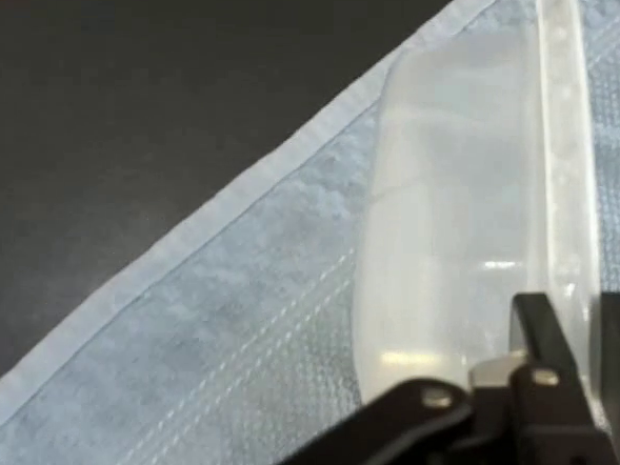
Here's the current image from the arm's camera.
> What's the depth to the surface at <179, 80>?
(A) 26.4 inches (B) 13.7 inches
B
> Checking: how far is the surface at <348, 11> from my camera right now?
(A) 7.3 inches (B) 27.2 inches (C) 52.4 inches (D) 14.1 inches
D
> What depth does the camera see the surface at <619, 74> at?
(A) 9.9 inches (B) 14.3 inches (C) 29.6 inches (D) 20.5 inches
B
> what is distance of the surface at <158, 129> to the camera
(A) 28.4 inches (B) 13.5 inches (C) 59.5 inches
B
> For the log: distance between the surface at <348, 11> and the surface at <72, 96>?
(A) 6.9 inches (B) 9.9 inches (C) 4.9 inches
C
> How far does the camera sit from the surface at <276, 91>?
(A) 6.7 inches (B) 13.8 inches
B
> Quick one: depth of the surface at <72, 96>?
(A) 4.9 inches (B) 8.1 inches (C) 3.0 inches (D) 13.5 inches
D
